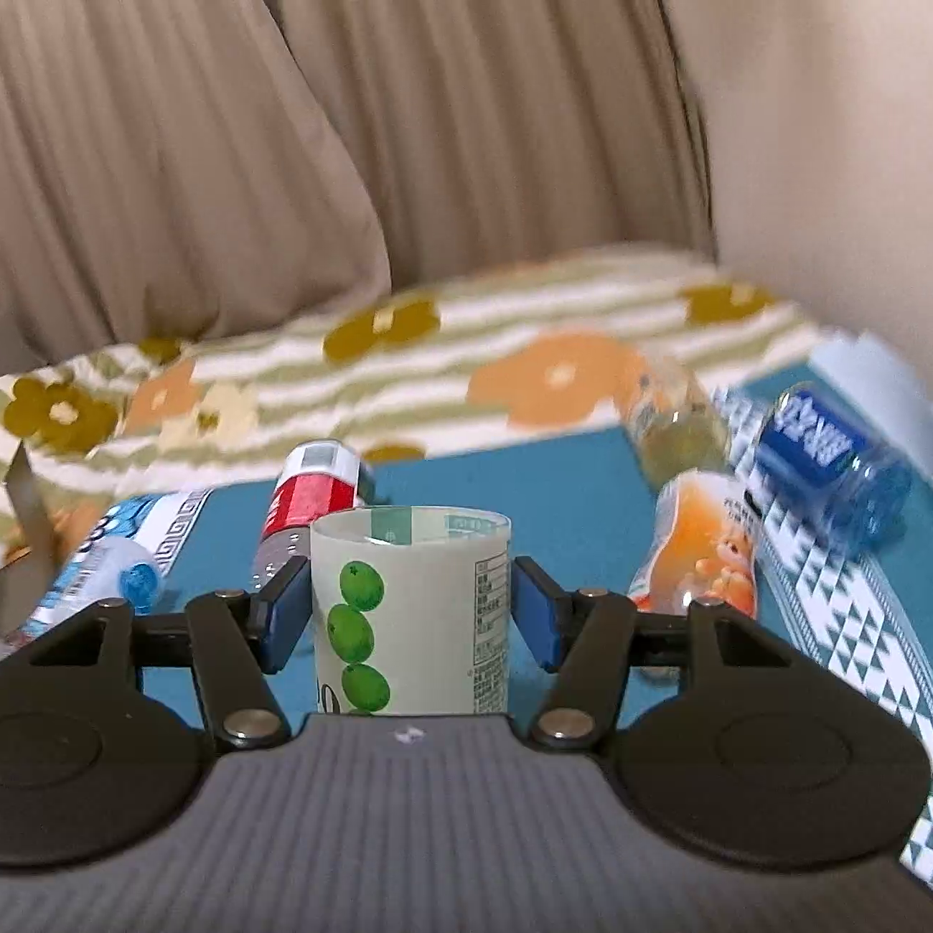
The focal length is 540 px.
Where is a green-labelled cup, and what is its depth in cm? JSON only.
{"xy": [410, 611], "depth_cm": 11.1}
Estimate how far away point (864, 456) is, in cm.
19.3
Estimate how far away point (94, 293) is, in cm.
121.9
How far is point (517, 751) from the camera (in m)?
0.052
